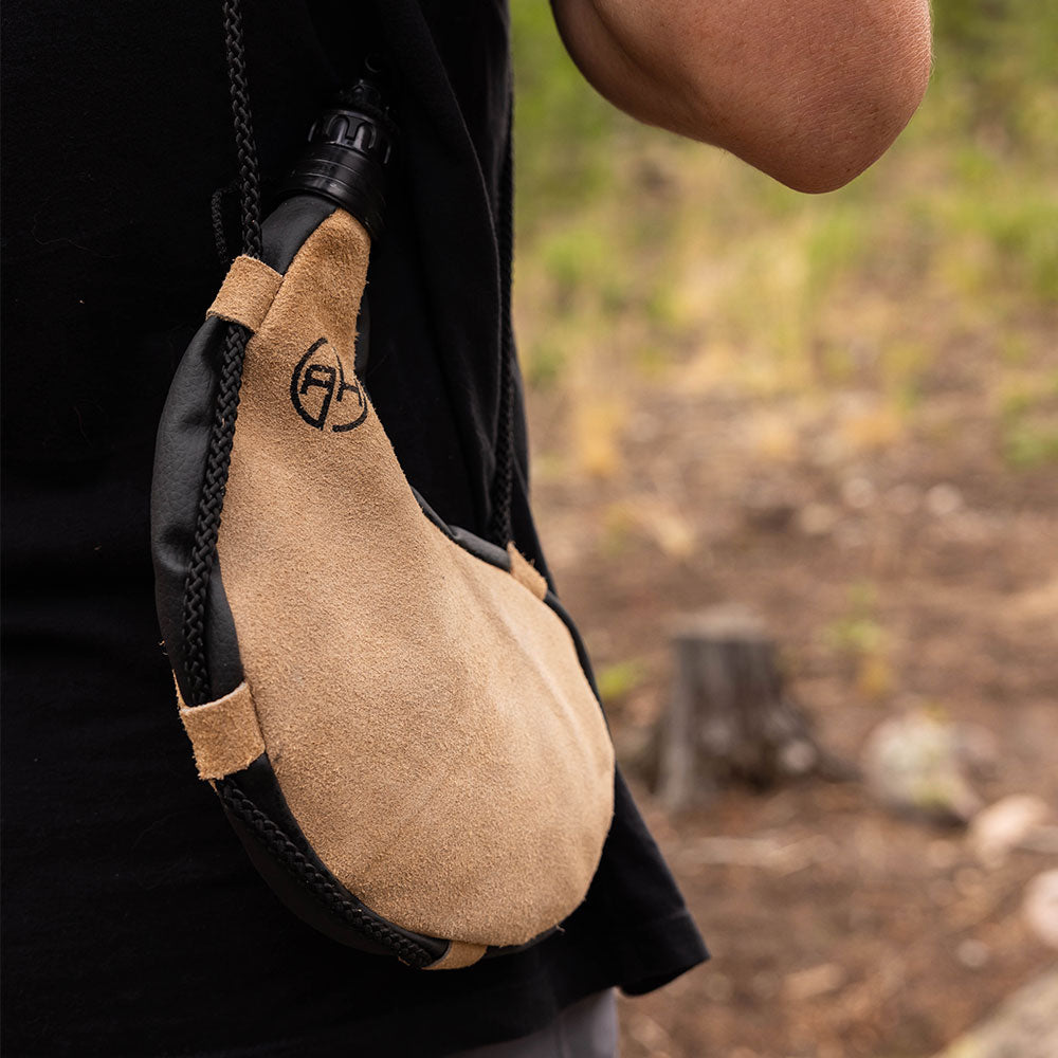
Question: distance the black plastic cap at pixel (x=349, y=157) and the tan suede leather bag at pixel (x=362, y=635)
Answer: 15.1 centimeters.

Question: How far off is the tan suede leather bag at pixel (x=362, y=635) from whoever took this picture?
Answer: 56.5 centimeters.

